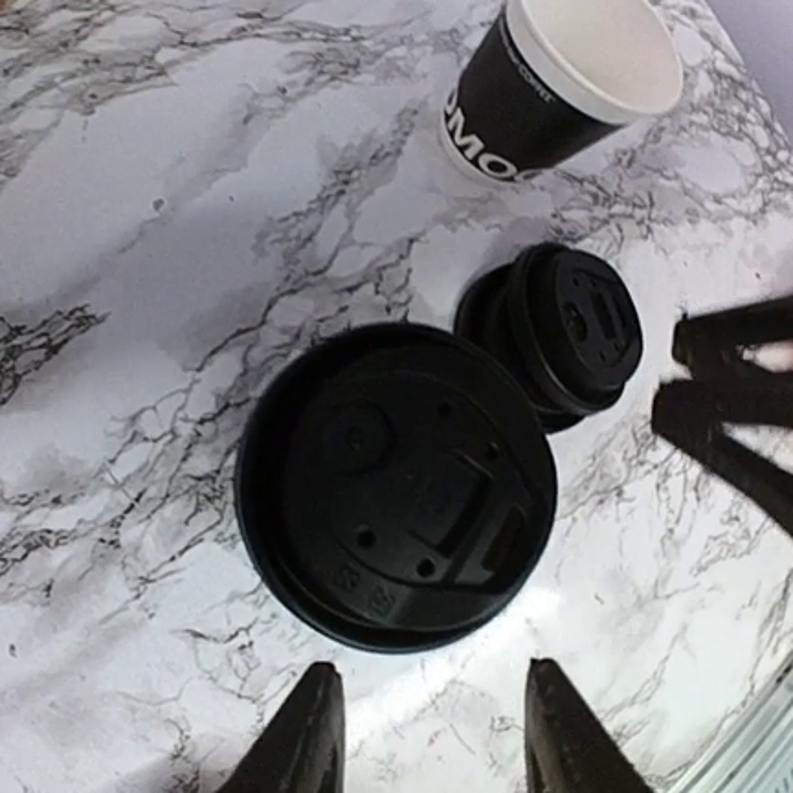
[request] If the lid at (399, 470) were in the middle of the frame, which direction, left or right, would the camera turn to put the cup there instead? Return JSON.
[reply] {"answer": "right"}
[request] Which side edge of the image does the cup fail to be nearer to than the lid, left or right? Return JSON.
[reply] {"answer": "left"}
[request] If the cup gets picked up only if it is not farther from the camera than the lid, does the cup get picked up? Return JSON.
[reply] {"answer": "no"}
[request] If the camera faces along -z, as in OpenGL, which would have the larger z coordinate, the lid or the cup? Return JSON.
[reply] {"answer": "the lid"}
